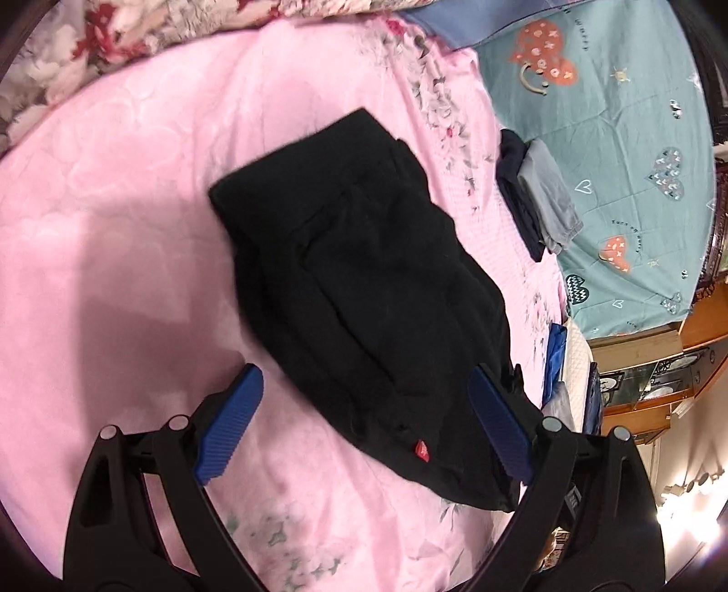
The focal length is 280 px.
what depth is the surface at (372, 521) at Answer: about 13.3 cm
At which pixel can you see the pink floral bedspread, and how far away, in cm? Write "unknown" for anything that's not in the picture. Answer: (137, 182), 8.7 cm
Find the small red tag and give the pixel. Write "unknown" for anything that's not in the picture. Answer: (422, 449)
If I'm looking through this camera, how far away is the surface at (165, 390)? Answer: about 8.5 cm
